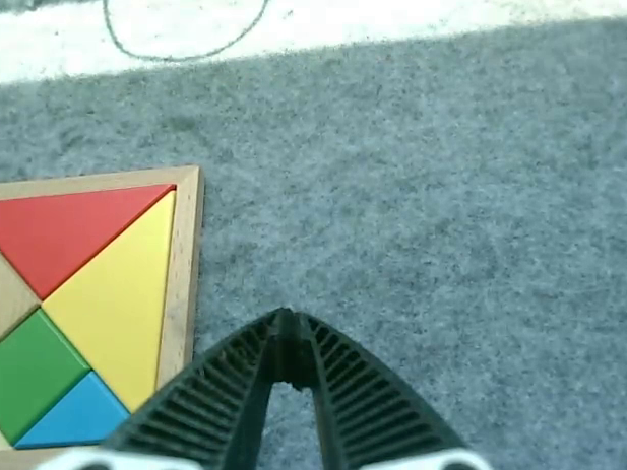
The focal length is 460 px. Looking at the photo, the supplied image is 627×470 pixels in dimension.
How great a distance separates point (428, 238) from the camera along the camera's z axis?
18.0cm

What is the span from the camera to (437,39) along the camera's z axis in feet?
0.753

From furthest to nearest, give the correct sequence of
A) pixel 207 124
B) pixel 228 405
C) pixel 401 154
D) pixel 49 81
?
1. pixel 49 81
2. pixel 207 124
3. pixel 401 154
4. pixel 228 405

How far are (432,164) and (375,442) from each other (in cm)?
13.8

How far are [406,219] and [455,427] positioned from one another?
0.257ft

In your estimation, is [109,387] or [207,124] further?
[207,124]

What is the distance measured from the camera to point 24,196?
0.203m

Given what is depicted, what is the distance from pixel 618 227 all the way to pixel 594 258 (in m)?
0.017

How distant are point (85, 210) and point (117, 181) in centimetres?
1.8

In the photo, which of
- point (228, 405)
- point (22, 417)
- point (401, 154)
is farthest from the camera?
point (401, 154)

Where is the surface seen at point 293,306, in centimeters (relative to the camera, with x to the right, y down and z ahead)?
(-0.8, 2.7, 17.4)

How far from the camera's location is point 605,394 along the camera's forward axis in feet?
0.494

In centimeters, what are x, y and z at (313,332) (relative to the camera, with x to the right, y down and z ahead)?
(0.0, 2.5, 11.7)

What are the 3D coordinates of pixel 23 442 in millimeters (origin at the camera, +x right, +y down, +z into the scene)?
(-99, 71, 157)

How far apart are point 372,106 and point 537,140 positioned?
7.4cm

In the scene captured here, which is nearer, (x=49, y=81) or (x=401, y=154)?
(x=401, y=154)

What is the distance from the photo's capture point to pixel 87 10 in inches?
10.65

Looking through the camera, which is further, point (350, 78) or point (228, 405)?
point (350, 78)

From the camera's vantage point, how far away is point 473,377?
15.7cm

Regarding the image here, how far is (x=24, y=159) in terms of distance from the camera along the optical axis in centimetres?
22.4

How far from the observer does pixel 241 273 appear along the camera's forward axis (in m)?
0.183

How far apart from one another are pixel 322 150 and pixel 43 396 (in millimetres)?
144

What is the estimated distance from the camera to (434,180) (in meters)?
0.192
